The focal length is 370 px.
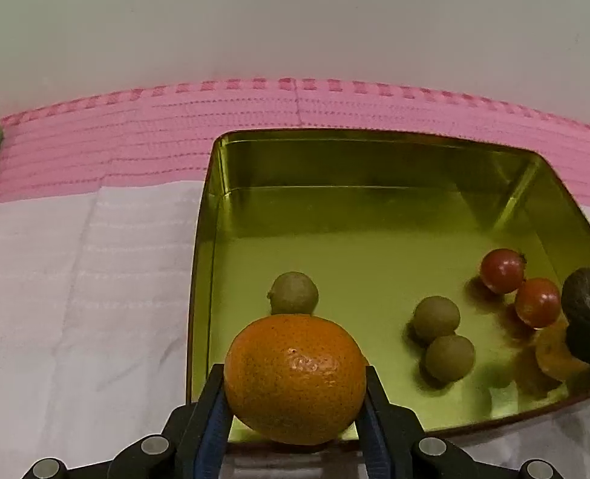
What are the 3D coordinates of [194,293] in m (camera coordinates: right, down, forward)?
(-0.040, 0.021, 0.142)

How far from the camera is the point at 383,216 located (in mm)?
246

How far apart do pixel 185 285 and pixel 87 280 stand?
65 mm

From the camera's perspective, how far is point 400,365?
0.178 m

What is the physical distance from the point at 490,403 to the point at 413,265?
0.095 metres

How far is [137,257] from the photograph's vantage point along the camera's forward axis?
0.704 ft

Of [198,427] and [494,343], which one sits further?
[494,343]

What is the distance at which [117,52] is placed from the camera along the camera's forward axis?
12.59 inches

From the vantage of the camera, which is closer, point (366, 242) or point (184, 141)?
point (366, 242)

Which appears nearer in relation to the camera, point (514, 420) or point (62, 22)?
point (514, 420)

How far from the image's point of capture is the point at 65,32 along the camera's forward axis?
289 millimetres

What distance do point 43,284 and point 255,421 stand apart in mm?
186

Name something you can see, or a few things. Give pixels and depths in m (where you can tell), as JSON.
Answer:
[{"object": "orange mandarin", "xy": [295, 387], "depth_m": 0.088}, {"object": "gold square tin tray", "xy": [224, 171]}]

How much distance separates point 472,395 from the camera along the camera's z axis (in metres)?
0.166

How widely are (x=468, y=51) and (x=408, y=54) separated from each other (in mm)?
70

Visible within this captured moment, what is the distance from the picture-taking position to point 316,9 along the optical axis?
0.310 meters

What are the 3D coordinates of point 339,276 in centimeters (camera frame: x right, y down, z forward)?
(2.6, 2.1, 21.3)

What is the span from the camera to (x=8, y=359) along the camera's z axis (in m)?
0.163
